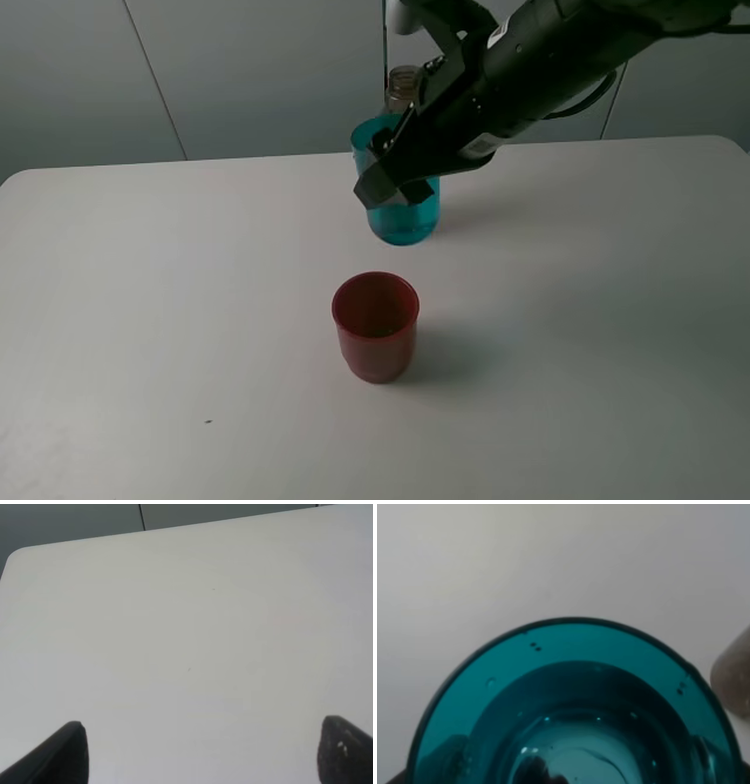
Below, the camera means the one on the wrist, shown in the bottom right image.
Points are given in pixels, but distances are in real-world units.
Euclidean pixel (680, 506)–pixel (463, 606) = 22.1 centimeters
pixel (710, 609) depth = 33.1 centimeters
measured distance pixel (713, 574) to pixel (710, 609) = 3.3 centimeters
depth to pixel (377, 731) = 33.0 centimeters
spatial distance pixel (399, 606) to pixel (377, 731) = 11.4 centimeters
